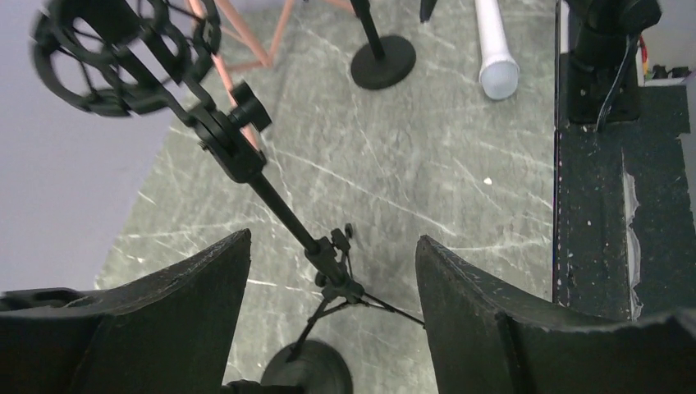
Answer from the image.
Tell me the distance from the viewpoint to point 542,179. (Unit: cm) Estimated at 42.0 cm.
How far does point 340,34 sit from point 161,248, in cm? Best guess: 50.5 cm.
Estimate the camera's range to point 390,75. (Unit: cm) Roughly 56.2 cm from the viewpoint.
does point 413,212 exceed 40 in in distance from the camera No
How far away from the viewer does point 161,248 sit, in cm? 59.8 cm, roughly.
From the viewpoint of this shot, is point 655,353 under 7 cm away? Yes
